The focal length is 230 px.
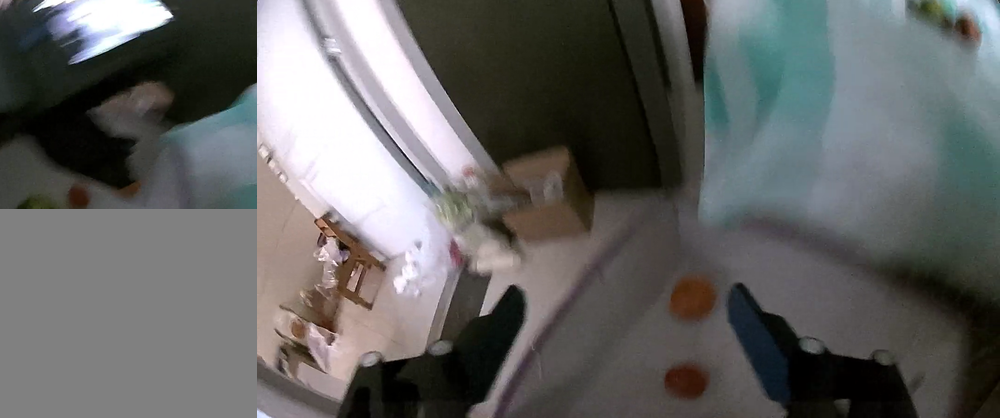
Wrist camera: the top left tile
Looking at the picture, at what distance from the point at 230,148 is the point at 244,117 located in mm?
39

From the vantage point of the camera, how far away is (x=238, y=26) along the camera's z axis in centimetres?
71.2

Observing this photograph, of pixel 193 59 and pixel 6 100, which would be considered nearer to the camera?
pixel 6 100

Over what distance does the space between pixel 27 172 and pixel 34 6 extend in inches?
10.83

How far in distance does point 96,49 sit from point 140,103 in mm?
882

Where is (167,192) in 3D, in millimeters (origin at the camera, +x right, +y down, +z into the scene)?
(67, 135, 354)

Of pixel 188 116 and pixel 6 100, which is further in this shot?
pixel 188 116

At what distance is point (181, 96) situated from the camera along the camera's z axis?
1.006 meters

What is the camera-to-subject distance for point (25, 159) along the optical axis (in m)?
0.331

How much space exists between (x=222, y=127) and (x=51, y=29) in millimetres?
166

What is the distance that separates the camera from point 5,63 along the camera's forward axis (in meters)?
0.085

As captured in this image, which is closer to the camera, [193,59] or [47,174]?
[47,174]

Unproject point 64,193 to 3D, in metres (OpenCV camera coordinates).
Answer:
(-0.091, 0.128, 0.312)

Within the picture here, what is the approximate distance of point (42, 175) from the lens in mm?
322

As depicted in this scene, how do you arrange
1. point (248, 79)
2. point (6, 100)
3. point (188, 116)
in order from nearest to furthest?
1. point (6, 100)
2. point (248, 79)
3. point (188, 116)

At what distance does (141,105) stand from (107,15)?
34.02 inches

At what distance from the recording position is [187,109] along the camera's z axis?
984 millimetres

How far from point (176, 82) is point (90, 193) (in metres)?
0.784

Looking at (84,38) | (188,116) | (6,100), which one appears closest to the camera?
(6,100)

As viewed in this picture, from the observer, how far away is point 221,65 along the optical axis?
809 mm

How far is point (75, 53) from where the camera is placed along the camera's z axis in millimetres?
102

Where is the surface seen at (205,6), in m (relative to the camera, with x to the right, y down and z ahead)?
(0.310, -0.382, 0.810)

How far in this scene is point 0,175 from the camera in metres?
0.296
